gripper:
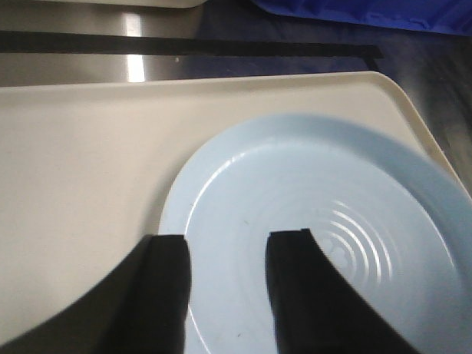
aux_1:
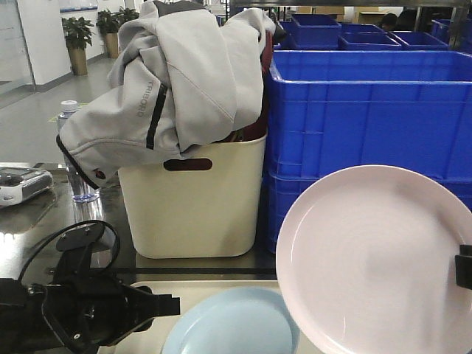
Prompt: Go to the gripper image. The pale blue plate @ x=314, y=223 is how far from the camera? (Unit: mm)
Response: 248 mm.

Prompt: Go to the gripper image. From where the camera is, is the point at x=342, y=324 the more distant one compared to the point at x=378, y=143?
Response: No.

